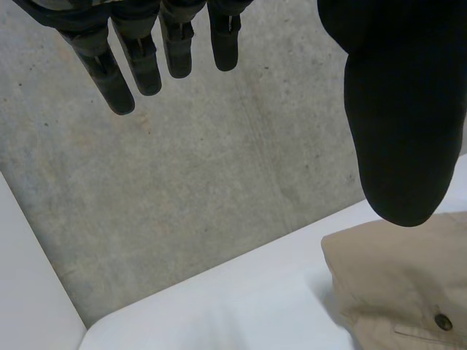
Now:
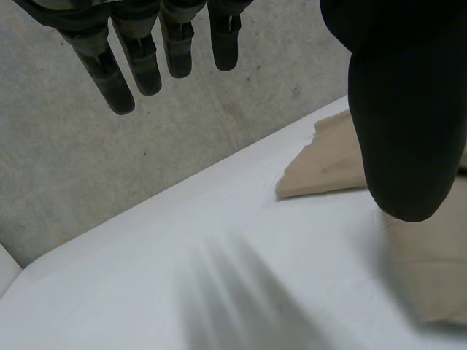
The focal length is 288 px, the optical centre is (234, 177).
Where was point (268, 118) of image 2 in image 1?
[322, 202]
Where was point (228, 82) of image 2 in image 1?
[288, 168]
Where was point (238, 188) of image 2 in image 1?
[299, 288]
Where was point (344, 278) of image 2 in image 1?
out of view
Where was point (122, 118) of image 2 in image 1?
[190, 197]
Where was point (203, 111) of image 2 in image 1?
[263, 194]
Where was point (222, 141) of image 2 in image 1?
[278, 221]
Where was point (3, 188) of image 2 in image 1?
[81, 253]
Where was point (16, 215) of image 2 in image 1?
[88, 277]
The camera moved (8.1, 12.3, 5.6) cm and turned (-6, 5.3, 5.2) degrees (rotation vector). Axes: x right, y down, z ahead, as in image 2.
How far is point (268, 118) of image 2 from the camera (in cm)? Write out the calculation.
Same point in image 1: (322, 202)
Lens distortion: small
With the camera's turn undone = (322, 202) rotated by (6, -5.3, -5.2) degrees = (294, 165)
Disparity in y = 165 - 118 = 47 px
Pixels from centre = 165 - 177 = -12 px
Depth = (focal length · move down - pixels from centre · move ahead) / disparity = (288 · 12.3 - (-12) · 5.6) / 47 = (3542.4 - (-67.2)) / 47 = 3609.6 / 47 = 76.8 cm
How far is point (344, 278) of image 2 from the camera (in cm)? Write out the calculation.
Same point in image 1: out of view, so can't triangulate
Estimated depth ≈ 23.3 cm
